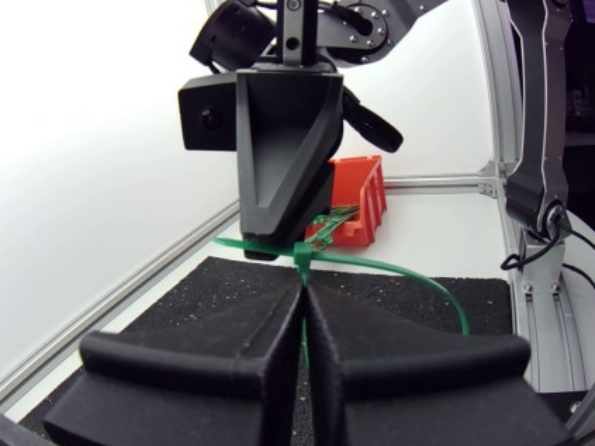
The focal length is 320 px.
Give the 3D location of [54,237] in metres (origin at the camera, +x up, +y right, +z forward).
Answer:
(-0.035, -0.470, 0.486)

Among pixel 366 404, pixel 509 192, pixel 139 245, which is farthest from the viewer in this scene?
pixel 139 245

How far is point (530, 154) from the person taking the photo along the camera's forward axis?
0.271 meters

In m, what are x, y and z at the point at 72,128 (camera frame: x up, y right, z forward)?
(0.181, -0.453, 0.504)

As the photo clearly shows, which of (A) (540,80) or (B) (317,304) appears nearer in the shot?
(B) (317,304)

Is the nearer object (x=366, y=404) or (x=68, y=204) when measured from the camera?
(x=366, y=404)

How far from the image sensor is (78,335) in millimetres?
487

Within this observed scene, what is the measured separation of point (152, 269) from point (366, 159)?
54.1 centimetres

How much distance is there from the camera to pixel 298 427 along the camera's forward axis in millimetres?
284

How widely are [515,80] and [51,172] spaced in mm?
965

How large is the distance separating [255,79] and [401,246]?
1.646ft

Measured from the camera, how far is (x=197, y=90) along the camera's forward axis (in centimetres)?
17.1

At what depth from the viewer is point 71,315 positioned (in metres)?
0.509

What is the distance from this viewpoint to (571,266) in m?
0.326

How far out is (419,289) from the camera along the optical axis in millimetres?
437

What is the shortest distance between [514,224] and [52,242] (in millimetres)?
862

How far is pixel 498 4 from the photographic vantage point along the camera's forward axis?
1.485 ft

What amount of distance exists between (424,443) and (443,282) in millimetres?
460

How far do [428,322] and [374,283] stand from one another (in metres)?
0.122

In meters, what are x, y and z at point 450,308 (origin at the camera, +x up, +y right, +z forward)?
(-0.118, 0.205, 0.384)

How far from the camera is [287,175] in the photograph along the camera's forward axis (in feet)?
0.369

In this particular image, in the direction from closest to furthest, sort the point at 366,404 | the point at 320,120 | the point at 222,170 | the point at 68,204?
the point at 366,404
the point at 320,120
the point at 68,204
the point at 222,170

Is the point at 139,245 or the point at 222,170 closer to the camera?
the point at 139,245
